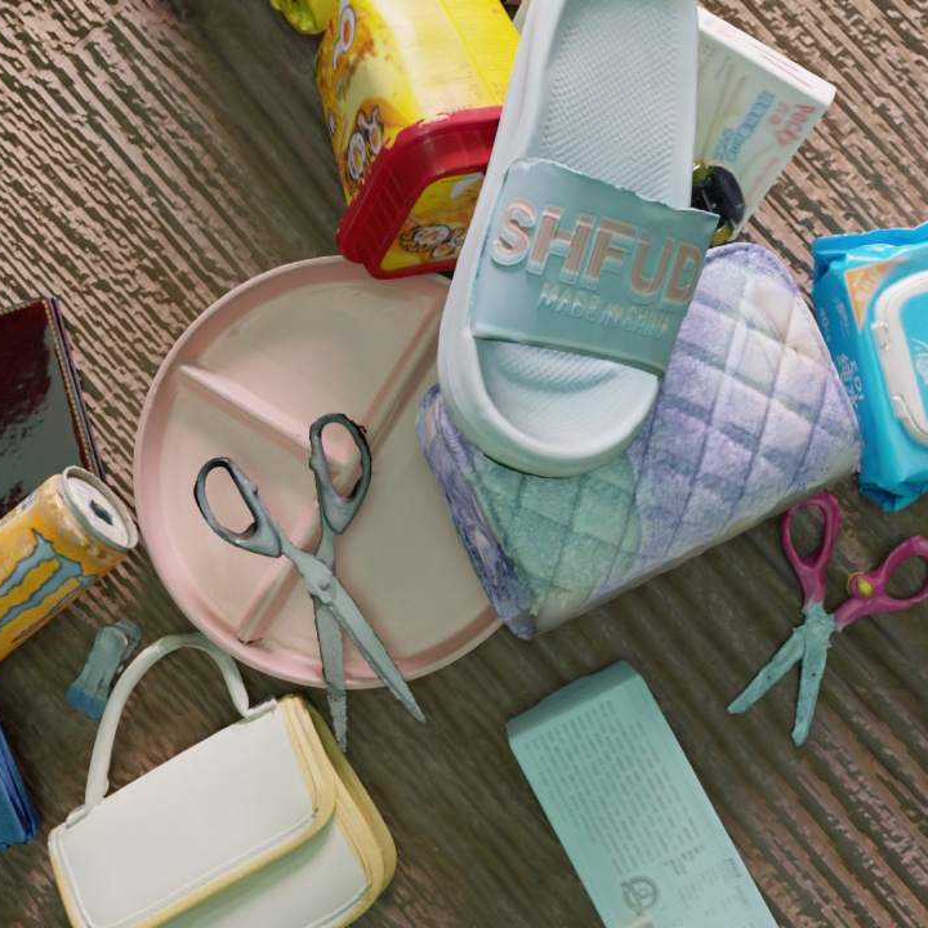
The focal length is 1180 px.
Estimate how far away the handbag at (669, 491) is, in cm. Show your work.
Opposite edges: (456, 530), (826, 345)
True size parallel to the image plane ≈ 20.1 cm
Apparent size = √((826 − 456)² + (530 − 345)²) = 414 px
Depth = focal length × true size / apparent size = 1180 × 20.1 / 414 = 57.3 cm
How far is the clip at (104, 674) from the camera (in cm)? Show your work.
Opposite edges: (126, 620), (80, 711)
True size parallel to the image plane ≈ 5.6 cm
Apparent size = √((126 − 80)² + (711 − 620)²) = 102 px
Depth = focal length × true size / apparent size = 1180 × 5.6 / 102 = 64.8 cm
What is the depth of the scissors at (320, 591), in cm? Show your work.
Opposite edges: (311, 427), (422, 722)
True size parallel to the image plane ≈ 16.4 cm
Apparent size = √((422 − 311)² + (722 − 427)²) = 315 px
Depth = focal length × true size / apparent size = 1180 × 16.4 / 315 = 61.4 cm
